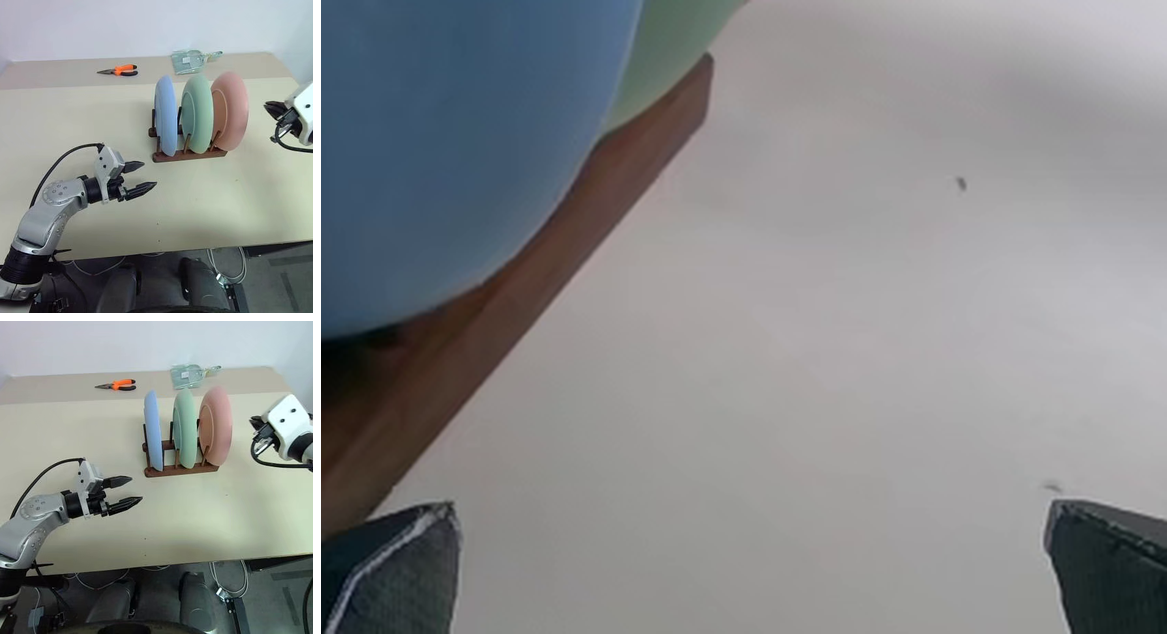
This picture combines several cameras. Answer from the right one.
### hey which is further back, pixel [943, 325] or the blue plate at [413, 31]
pixel [943, 325]

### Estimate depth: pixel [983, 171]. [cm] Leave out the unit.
35.7

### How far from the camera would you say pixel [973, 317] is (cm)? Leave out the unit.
29.2

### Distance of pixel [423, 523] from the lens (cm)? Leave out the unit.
9.3

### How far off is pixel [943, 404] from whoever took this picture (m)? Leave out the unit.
0.259

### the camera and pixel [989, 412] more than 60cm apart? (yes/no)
no

